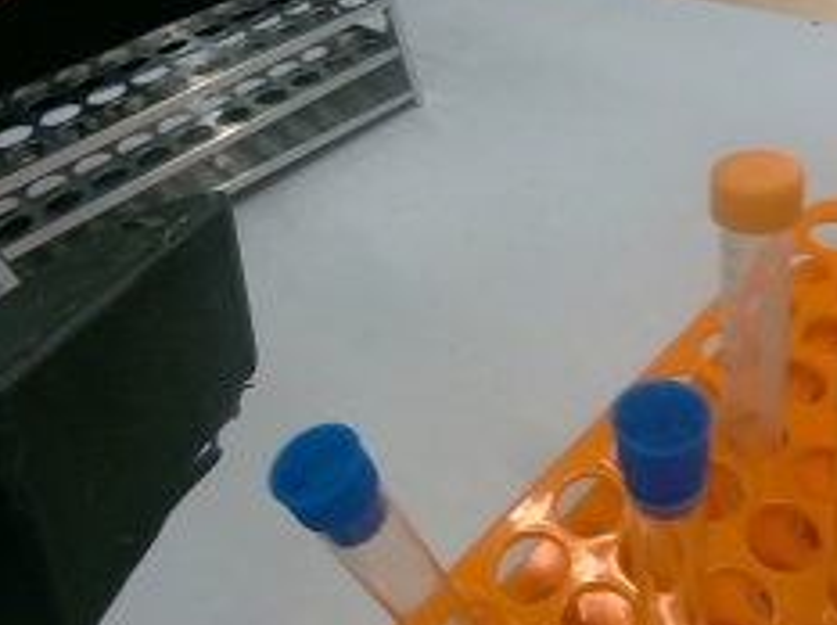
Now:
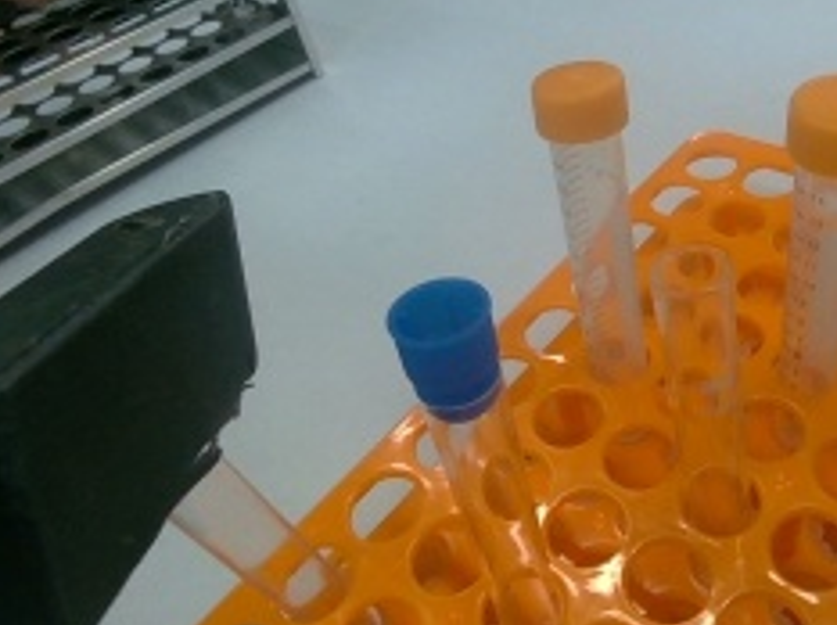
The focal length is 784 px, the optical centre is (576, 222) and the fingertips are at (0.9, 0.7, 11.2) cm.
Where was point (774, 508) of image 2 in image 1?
out of view
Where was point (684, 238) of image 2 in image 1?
[813, 312]
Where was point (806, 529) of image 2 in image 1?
out of view
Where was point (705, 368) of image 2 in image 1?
out of view
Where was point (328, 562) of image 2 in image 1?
[475, 616]
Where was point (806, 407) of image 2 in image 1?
out of view
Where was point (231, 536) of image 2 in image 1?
[391, 580]
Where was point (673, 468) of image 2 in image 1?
[819, 552]
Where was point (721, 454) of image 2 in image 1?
out of view
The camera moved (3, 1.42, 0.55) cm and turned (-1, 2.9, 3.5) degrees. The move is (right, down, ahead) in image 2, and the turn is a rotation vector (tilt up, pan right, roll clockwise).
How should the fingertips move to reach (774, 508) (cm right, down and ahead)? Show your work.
Match in image 1: out of view, so can't triangulate
Depth by eye ≈ 17.5 cm
Right of the camera = (x - centre x) × depth / focal length = (774 - 576) × 17.5 / 784 = 4.4 cm
Down from the camera = (y - centre y) × depth / focal length = (508 - 222) × 17.5 / 784 = 6.4 cm
From the fingertips = (right, down, depth) - fingertips = (4.4, 6.4, 17.5) - (0.9, 0.7, 11.2) = (3.5, 5.7, 6.3) cm
If I closed now, would that point be between the fingertips? no
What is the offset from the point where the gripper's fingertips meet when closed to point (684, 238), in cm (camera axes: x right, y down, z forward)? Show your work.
Match in image 1: (813, 312)
Lens distortion: small
Corrected for the turn = (813, 312) rotated by (1, -2.9, -3.5) degrees = (775, 284)
Shift in x = 775 - 684 = 91 px
Pixels from centre = 775 - 576 = 199 px
Depth = (focal length × move right - pixels from centre × move ahead) / shift = (784 × 3 - 199 × 0.55) / 91 = (2352 - 109.45) / 91 = 2242.55 / 91 = 24.6 cm
Right of the camera = (x - centre x) × depth / focal length = (684 - 576) × 24.6 / 784 = 3.4 cm
Down from the camera = (y - centre y) × depth / focal length = (238 - 222) × 24.6 / 784 = 0.5 cm
From the fingertips = (right, down, depth) - fingertips = (3.4, 0.5, 24.6) - (0.9, 0.7, 11.2) = (2.5, -0.2, 13.4) cm
If I closed now, would that point be between the fingertips? no
